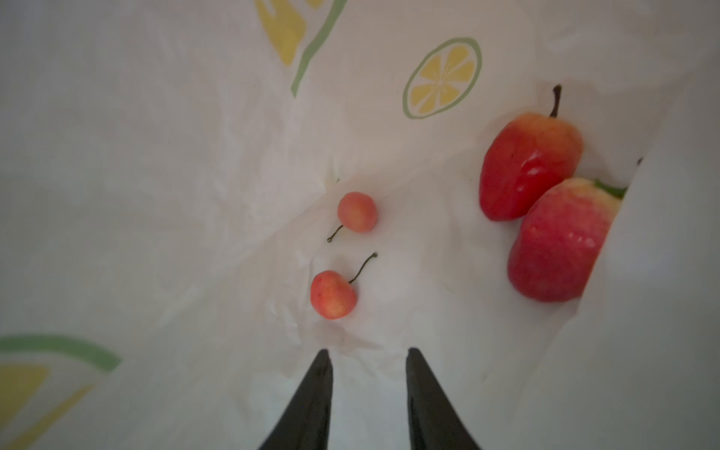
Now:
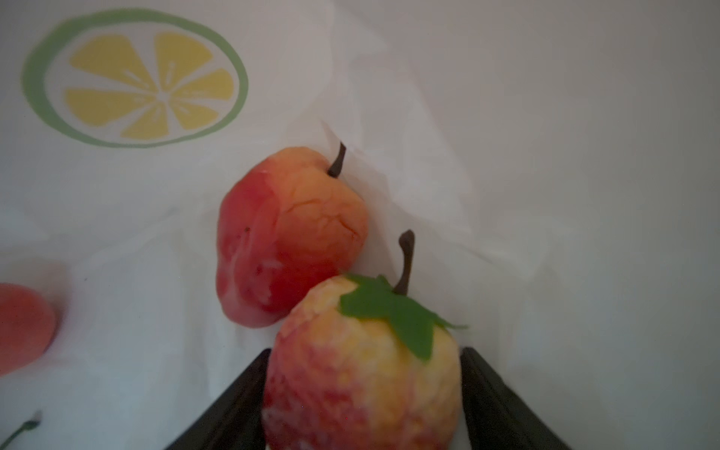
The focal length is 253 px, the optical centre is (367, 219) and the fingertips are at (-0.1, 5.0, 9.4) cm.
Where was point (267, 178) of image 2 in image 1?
[519, 127]
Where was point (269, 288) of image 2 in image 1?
[525, 187]
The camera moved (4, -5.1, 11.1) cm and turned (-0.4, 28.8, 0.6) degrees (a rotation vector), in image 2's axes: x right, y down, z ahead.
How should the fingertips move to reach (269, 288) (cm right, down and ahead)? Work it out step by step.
Same point in image 1: (525, 187)
Lens distortion: small, but non-square pixels can throw off triangulation
Estimated depth ~ 8.9 cm
Right of the camera = (x - centre x) * depth / focal length = (269 - 367) * 8.9 / 253 = -3.4 cm
Down from the camera = (y - centre y) * depth / focal length = (288 - 219) * 8.9 / 253 = 2.4 cm
Offset = (right, down, depth) - fingertips = (-3.4, 2.4, 8.9) - (-0.1, 5.0, 9.4) = (-3.3, -2.6, -0.5) cm
Would closing now pinch that exact spot? no
